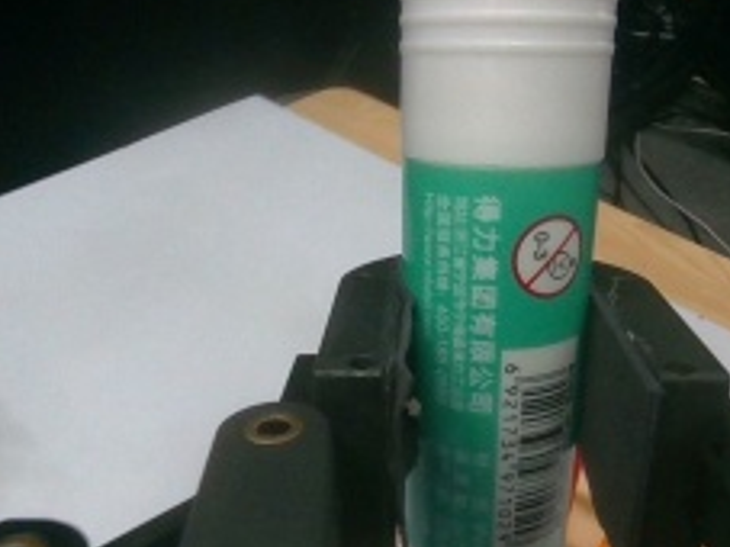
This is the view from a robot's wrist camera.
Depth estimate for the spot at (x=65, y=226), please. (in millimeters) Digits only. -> 455
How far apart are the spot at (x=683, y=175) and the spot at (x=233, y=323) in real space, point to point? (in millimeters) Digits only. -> 1568
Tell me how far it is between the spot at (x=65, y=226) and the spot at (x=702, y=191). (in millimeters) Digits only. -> 1547
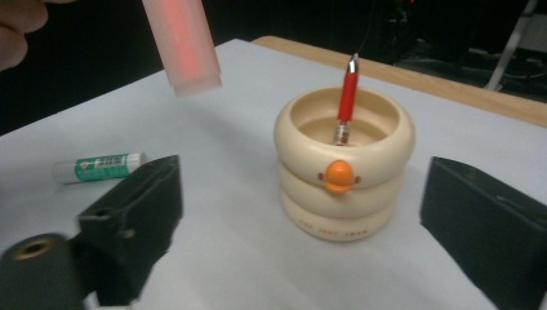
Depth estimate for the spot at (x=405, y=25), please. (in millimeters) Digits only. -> 1713
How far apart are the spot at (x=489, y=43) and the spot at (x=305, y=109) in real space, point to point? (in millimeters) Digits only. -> 1992
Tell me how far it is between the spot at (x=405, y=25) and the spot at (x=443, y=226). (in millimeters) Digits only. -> 1979
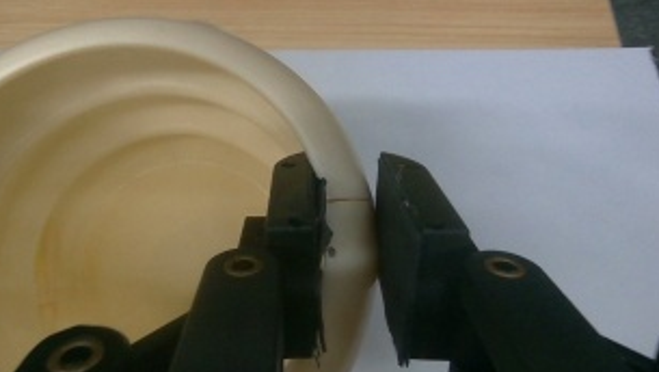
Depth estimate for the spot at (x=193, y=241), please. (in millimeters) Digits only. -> 156
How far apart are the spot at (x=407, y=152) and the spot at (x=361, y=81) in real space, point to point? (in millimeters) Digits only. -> 46
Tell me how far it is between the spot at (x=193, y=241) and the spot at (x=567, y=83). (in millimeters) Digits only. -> 196
